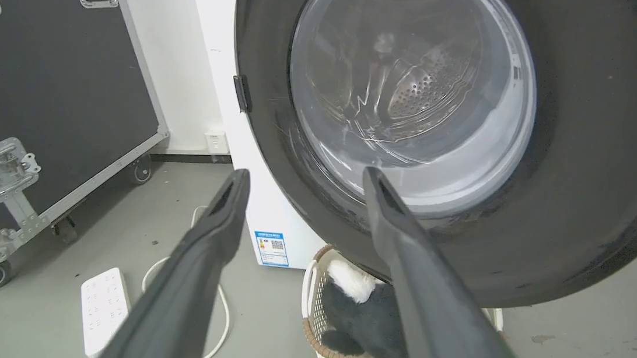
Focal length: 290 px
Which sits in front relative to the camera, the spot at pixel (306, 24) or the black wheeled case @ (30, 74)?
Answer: That's the spot at pixel (306, 24).
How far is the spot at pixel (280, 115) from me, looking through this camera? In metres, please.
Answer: 0.463 m.
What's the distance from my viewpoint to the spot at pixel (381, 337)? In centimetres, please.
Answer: I'd say 47.8 cm.
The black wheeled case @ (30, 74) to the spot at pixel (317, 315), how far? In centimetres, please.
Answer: Somewhere around 92.1 cm.
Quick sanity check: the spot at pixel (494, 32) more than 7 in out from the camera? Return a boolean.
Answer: True
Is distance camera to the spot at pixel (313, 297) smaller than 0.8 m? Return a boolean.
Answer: True
